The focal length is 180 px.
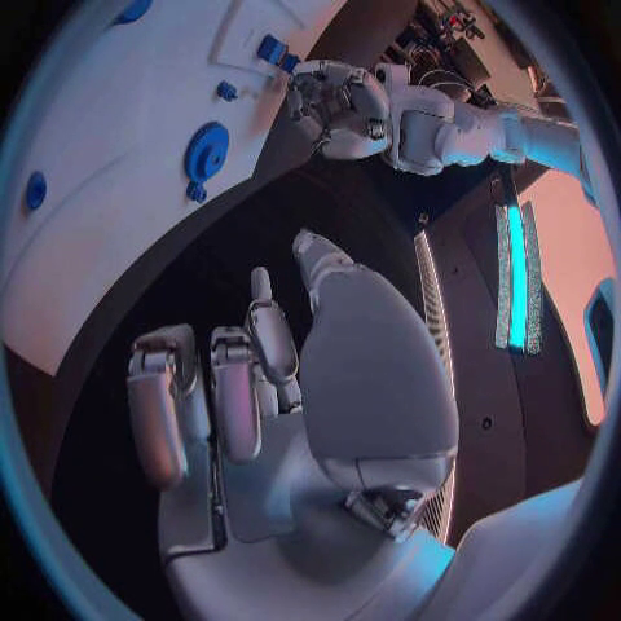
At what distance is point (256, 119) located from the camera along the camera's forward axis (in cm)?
18.4

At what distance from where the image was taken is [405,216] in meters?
2.236

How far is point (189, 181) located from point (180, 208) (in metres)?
0.032

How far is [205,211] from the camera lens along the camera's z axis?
0.247m

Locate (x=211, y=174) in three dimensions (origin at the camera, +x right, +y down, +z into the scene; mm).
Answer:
(-109, -126, 158)

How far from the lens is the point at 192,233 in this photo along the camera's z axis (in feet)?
0.813

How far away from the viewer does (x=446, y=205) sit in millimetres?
1990

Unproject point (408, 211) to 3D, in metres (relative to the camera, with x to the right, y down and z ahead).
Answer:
(1.533, -1.200, 2.197)

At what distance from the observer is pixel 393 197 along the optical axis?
217.5 cm

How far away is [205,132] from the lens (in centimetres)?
12.0

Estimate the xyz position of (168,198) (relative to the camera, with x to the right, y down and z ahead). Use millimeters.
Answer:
(-153, -100, 141)

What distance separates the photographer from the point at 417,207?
2143 millimetres

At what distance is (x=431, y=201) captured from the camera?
80.60 inches
